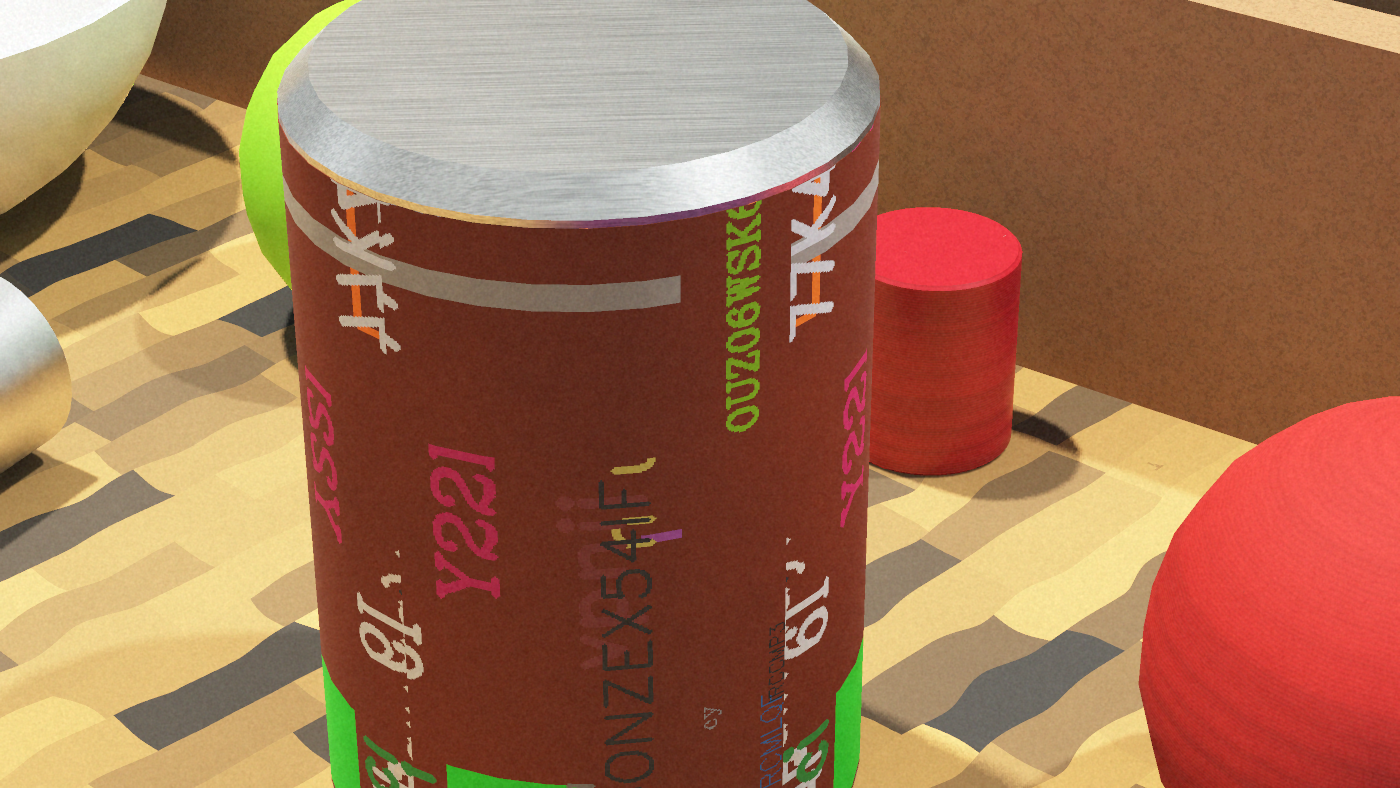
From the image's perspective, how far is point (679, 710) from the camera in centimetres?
36.8

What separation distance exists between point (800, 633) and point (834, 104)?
0.228 feet

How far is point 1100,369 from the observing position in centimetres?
50.5

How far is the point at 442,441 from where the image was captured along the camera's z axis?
1.147ft

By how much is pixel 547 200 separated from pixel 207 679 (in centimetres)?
13.4

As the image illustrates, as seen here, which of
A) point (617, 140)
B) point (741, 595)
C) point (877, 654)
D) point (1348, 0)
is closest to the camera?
point (617, 140)

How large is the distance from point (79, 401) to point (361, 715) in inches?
5.60

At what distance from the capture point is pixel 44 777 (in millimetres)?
416

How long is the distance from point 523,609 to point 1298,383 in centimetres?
17.4

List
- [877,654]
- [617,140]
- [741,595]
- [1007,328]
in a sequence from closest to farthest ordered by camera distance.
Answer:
[617,140], [741,595], [877,654], [1007,328]

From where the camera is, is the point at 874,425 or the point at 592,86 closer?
the point at 592,86

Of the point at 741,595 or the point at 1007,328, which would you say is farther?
the point at 1007,328

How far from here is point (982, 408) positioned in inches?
18.89

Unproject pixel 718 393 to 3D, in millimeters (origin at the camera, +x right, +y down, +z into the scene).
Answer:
(2, 0, 347)

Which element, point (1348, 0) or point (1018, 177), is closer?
point (1018, 177)

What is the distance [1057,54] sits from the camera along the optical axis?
0.48 m

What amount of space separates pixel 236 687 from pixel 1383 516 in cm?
17.3

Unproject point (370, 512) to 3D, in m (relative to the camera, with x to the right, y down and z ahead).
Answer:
(-0.041, 0.015, 0.363)

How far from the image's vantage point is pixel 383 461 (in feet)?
1.17

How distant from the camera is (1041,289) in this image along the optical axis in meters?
0.51

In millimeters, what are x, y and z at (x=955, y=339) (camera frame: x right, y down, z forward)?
(41, -9, 471)

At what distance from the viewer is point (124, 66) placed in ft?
1.77
